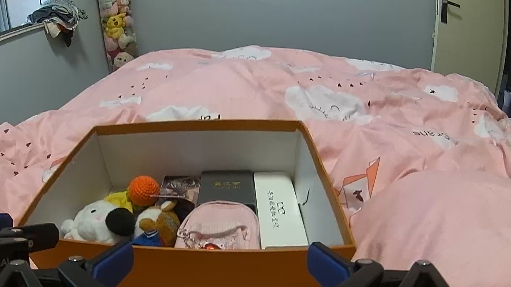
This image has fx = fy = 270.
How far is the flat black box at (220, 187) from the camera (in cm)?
36.2
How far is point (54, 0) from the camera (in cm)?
126.1
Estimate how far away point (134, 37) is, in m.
1.886
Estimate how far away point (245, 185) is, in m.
0.366
